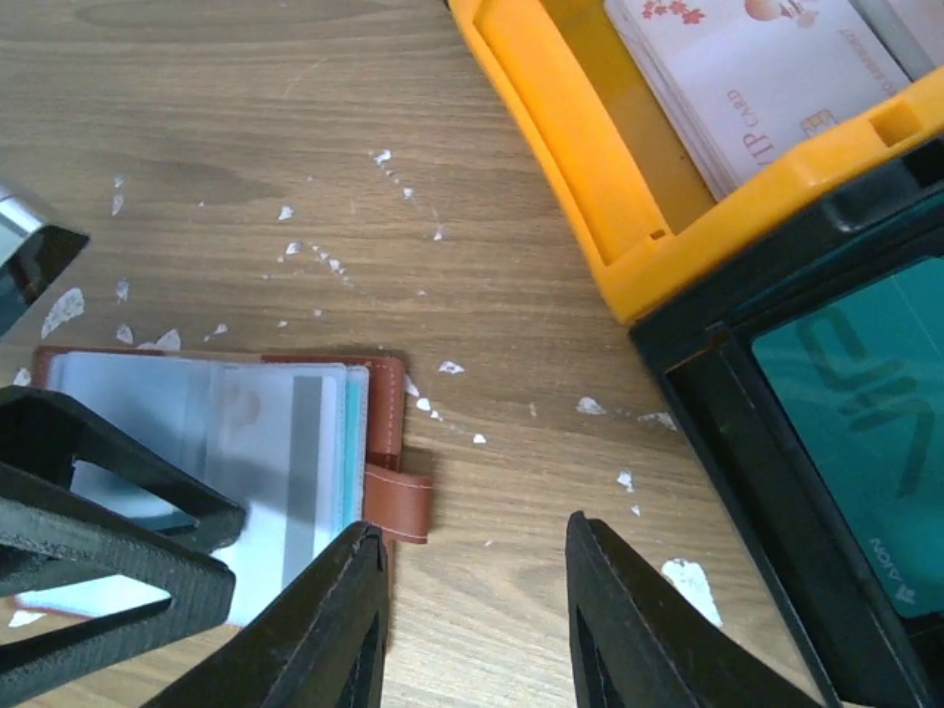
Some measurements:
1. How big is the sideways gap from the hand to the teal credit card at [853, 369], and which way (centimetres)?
The off-center distance of the teal credit card at [853, 369] from the gripper centerline is 10.7 centimetres right.
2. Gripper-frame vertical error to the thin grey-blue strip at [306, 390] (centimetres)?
The up/down offset of the thin grey-blue strip at [306, 390] from the tool axis, in gripper coordinates, is 2.8 centimetres down.
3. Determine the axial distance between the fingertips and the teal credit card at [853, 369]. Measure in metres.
Ignoring sideways offset, the teal credit card at [853, 369] is ahead of the fingertips along the gripper's axis by 0.073 metres.
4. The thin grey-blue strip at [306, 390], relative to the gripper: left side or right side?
To bring the tool in line with the thin grey-blue strip at [306, 390], nudge it left.
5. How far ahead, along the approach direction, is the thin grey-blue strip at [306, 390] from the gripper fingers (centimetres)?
Along the gripper's pointing direction, the thin grey-blue strip at [306, 390] lies ahead of the fingertips by 10.4 centimetres.
